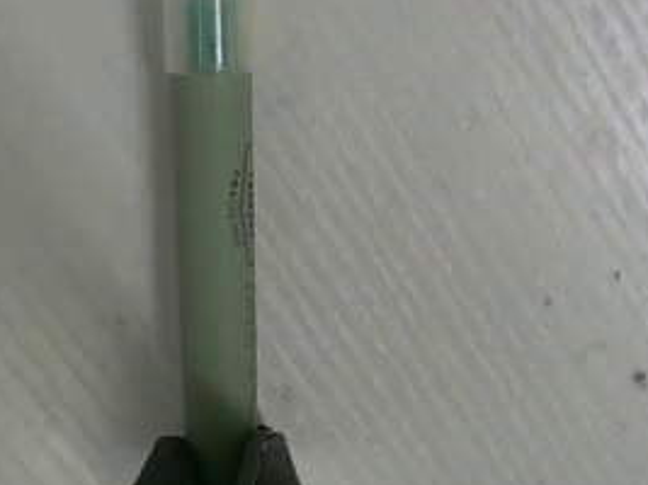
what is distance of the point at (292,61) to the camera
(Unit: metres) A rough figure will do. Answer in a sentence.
I'd estimate 0.14m.

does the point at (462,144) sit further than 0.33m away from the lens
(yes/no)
no

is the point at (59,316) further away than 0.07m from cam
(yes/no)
yes

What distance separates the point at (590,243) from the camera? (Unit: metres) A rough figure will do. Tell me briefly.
About 0.15m.

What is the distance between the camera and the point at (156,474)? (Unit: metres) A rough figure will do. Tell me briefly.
0.12m from the camera.

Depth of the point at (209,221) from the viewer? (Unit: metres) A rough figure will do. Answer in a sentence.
It's 0.14m away.

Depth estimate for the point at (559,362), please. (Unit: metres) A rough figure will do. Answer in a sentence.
I'd estimate 0.15m.

